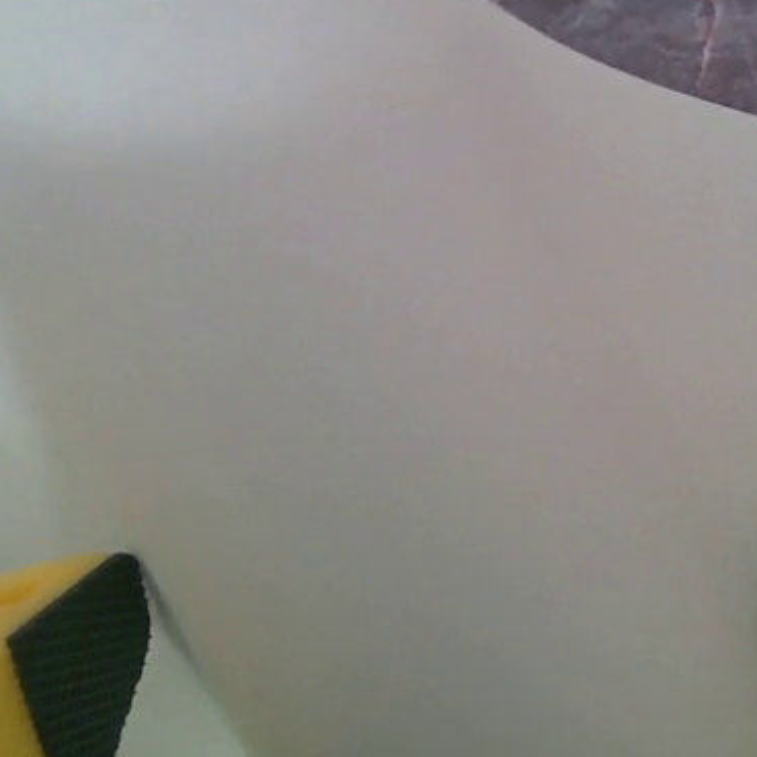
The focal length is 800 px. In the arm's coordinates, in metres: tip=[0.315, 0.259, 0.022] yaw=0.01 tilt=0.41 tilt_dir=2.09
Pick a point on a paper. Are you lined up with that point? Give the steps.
Paper: pixel (456, 349)
Going straight down, the gripper lands at: (487, 582)
Gap right in the picture ≈ -0.004 m
Gap up in the picture ≈ 0.028 m
Picture right, in the arm's axes = (cos(yaw), sin(yaw)) = (cos(0.01), sin(0.01)) = (1.000, 0.010)
Picture up, in the arm's axes = (-sin(yaw), cos(yaw)) = (-0.010, 1.000)
Move = gap right * picture right + gap up * picture up = -0.004 * (1.000, 0.010) + 0.028 * (-0.010, 1.000) = (-0.004, 0.028) m
New position = tip + move = (0.315, 0.259) + (-0.004, 0.028) = (0.311, 0.287) m
Distance to move = sqrt((-0.004)^2 + 0.028^2) = 0.028 m
Lined up (within 0.02 m)? 0.028 >= 0.02, so no
